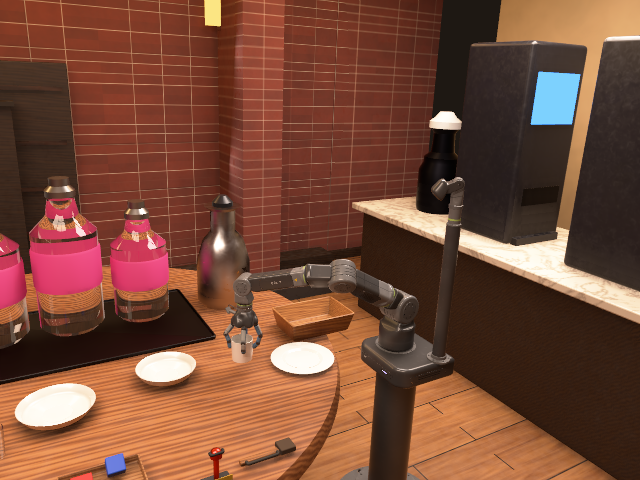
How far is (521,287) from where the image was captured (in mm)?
3033

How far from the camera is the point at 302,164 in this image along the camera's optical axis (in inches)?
208.89

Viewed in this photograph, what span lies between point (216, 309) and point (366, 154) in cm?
344.7

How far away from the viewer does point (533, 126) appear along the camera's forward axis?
3186 millimetres

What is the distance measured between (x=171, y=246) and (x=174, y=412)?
3215 millimetres

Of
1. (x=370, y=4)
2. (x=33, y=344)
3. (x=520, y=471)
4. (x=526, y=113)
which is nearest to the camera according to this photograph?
(x=33, y=344)

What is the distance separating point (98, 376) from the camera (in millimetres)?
2001

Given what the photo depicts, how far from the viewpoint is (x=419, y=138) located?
19.544 feet

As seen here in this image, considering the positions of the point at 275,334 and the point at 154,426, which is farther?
the point at 275,334

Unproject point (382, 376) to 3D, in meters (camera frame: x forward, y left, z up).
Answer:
(2.047, -0.240, -0.525)

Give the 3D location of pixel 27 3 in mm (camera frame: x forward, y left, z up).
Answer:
(3830, 2105, 1702)

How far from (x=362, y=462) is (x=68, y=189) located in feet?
6.256

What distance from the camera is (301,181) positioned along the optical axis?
5.353m

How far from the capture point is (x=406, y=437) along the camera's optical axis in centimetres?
222.4

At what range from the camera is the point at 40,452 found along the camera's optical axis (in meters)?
1.594

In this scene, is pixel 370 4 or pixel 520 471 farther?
pixel 370 4

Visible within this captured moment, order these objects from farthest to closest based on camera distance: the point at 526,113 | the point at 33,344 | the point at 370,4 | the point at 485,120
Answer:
the point at 370,4
the point at 485,120
the point at 526,113
the point at 33,344

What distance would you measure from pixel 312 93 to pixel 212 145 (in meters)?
1.118

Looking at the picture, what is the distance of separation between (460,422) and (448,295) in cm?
143.3

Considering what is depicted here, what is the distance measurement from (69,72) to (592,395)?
4.140 metres

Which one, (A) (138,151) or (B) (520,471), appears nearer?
(B) (520,471)

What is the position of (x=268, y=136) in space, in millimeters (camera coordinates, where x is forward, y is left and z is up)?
(4393, 425, 855)

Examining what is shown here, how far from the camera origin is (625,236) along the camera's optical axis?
8.795 feet
